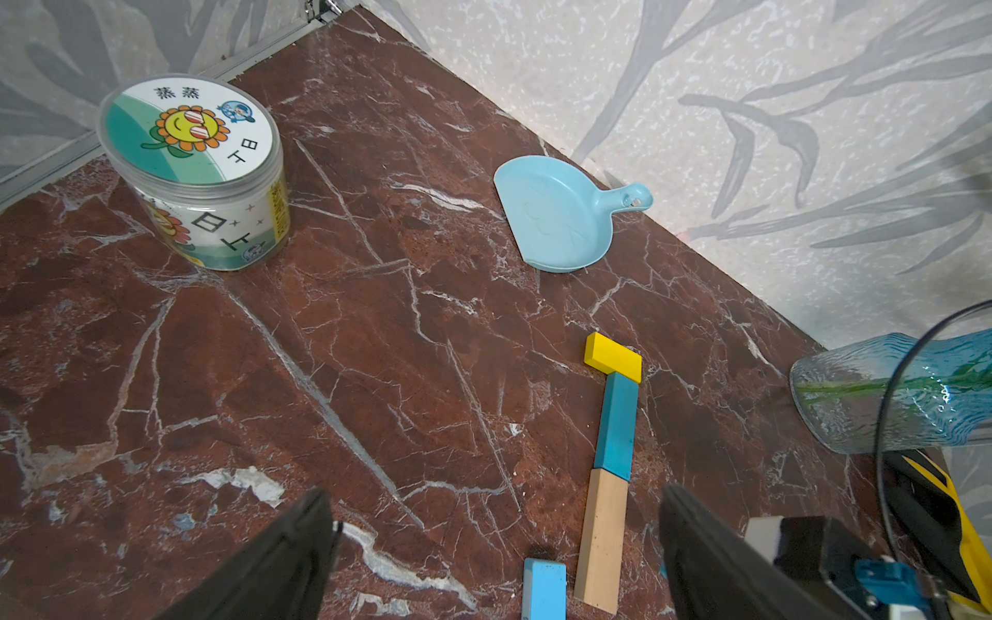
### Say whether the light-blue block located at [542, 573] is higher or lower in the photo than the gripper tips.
Lower.

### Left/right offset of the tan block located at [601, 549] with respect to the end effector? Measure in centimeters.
Right: 8.4 centimeters.

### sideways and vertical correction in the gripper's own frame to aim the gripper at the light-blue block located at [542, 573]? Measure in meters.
Right: 0.035 meters; down: 0.183 meters.

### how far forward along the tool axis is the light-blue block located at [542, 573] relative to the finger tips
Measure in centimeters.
7.9 centimeters.

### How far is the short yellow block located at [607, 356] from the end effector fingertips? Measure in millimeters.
284 millimeters.

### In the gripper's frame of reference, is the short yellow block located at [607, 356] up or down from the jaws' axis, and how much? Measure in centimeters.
Down: 11.3 centimeters.

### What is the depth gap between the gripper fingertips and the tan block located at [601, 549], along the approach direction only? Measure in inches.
3.9 inches.

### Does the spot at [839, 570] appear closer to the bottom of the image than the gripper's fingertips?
Yes.

